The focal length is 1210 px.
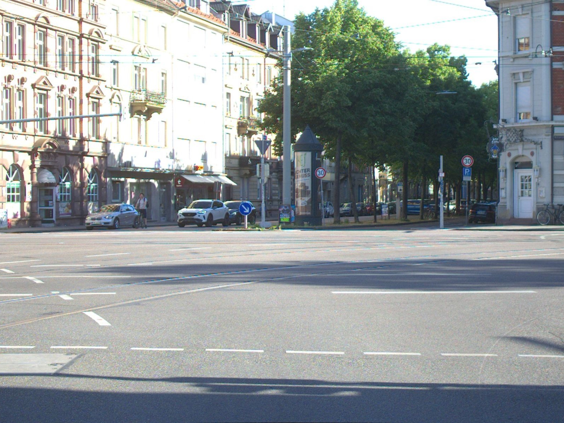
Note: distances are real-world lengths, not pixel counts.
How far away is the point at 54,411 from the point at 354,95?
59.3 m

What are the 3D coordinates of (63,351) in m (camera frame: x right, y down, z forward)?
(-1.92, 1.22, 10.63)

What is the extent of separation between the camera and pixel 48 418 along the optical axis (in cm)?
775

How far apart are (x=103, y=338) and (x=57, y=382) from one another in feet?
8.61

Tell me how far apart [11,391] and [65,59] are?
63318 mm

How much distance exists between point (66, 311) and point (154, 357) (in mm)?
4080

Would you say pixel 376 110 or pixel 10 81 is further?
pixel 376 110

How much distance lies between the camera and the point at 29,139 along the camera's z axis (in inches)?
2607

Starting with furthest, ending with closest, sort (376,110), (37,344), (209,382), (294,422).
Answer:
(376,110), (37,344), (209,382), (294,422)

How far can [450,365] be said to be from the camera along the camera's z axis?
1032cm

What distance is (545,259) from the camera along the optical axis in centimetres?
2428

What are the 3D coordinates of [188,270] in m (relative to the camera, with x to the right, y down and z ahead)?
(-1.65, 1.03, 21.26)

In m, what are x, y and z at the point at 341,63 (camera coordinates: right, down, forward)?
(3.23, -8.01, 66.07)

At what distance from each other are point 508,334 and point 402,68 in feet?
188

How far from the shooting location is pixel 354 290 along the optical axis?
17.4 meters

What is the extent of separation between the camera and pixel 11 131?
64.1 m

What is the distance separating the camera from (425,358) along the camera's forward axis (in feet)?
35.3

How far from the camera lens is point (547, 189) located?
57830mm

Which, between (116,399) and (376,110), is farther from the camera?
(376,110)

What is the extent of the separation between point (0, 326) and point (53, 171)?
5691 cm

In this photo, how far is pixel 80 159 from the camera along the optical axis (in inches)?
2827

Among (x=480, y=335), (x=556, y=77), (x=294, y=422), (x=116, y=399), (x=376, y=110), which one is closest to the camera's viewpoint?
(x=294, y=422)

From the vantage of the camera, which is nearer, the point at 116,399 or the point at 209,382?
the point at 116,399
